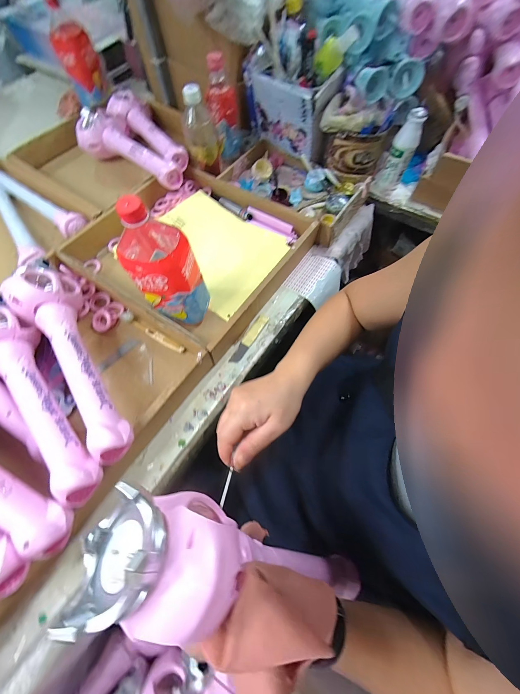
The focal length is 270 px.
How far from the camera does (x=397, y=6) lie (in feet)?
1.597

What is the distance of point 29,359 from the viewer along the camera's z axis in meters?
0.390

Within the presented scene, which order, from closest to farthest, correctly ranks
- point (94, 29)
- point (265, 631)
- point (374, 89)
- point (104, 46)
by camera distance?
point (265, 631), point (374, 89), point (104, 46), point (94, 29)

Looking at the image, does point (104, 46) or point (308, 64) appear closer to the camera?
point (308, 64)

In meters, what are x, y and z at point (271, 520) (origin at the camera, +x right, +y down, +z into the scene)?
(0.019, 0.281, 0.439)

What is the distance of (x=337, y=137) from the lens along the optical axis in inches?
22.91

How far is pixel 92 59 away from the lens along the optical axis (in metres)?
0.720

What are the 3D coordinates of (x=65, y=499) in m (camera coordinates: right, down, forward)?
(-0.208, 0.164, 0.291)

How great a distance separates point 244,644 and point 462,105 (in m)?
0.953

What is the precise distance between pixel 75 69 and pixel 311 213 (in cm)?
72.2

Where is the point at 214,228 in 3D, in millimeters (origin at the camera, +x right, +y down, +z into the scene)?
(-98, -256, 585)

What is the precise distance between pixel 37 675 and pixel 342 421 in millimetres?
433

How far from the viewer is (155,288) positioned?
0.388 metres

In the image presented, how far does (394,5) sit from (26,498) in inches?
36.71

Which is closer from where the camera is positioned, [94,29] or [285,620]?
[285,620]

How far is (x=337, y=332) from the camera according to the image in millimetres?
371

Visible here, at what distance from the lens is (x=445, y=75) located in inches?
24.88

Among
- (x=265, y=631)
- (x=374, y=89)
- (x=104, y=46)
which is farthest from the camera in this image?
(x=104, y=46)

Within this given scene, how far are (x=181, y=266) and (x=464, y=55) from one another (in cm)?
78.7

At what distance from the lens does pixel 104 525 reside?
0.196 meters

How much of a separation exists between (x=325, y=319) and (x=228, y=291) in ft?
0.662

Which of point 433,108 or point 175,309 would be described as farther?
point 433,108

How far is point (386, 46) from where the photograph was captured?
54.1 centimetres
